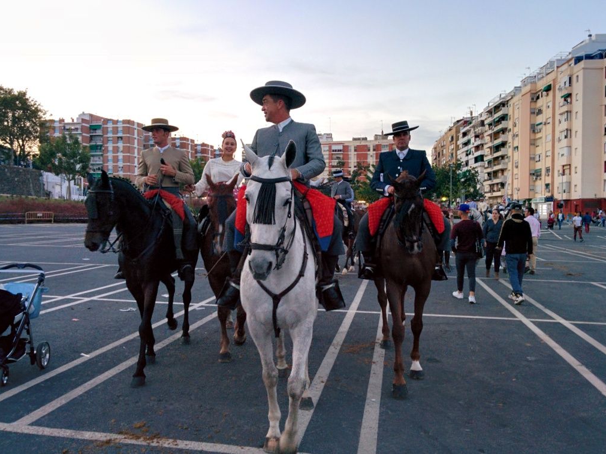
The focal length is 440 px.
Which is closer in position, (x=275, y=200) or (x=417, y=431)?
(x=275, y=200)

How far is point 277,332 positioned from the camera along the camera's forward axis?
4.13 metres

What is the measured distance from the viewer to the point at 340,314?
9311 millimetres

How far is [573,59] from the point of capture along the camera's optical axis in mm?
72281

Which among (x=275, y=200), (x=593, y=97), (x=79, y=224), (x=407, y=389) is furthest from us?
(x=593, y=97)

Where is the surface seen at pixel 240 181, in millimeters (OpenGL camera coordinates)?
(-1029, 748, -7248)

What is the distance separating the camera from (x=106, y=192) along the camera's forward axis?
565 centimetres

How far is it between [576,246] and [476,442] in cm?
2902

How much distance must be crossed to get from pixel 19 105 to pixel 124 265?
282 feet

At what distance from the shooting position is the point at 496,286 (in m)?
13.3

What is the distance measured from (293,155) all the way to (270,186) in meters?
0.46

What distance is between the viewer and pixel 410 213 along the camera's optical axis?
18.3 feet

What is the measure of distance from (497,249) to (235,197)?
1097 centimetres

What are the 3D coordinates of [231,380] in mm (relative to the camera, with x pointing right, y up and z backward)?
(-911, -1956, -5607)

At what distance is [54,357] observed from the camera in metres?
6.49

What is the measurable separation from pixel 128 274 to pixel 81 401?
1.81 meters

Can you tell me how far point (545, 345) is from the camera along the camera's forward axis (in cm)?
723

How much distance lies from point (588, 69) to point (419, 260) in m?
80.8

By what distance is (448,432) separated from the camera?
170 inches

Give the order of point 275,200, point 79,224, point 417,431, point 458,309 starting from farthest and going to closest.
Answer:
point 79,224, point 458,309, point 417,431, point 275,200

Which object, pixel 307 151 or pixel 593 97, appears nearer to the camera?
pixel 307 151

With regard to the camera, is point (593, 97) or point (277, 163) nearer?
point (277, 163)

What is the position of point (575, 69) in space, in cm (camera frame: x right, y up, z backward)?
(4422, 2557, -7122)
